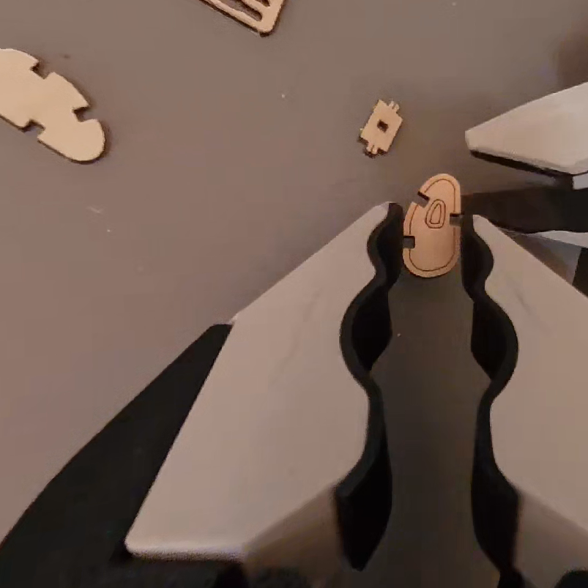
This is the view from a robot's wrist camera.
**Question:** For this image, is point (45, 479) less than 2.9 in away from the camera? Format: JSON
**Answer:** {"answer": false}

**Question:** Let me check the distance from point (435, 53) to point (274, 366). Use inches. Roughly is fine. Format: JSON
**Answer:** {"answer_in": 6}

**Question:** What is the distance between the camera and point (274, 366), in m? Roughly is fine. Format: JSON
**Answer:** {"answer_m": 0.09}

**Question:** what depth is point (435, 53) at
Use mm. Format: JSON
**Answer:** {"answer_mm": 194}

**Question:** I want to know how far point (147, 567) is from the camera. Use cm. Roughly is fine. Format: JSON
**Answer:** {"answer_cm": 7}

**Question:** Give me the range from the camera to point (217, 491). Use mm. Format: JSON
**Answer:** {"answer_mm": 75}

